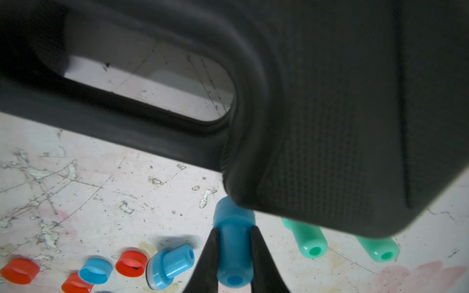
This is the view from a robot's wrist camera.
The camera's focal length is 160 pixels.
**Question:** Check the distance from my fingertips to the blue stamp located at (233, 256). Answer in centimetres.
**Answer:** Close to 1.8 cm.

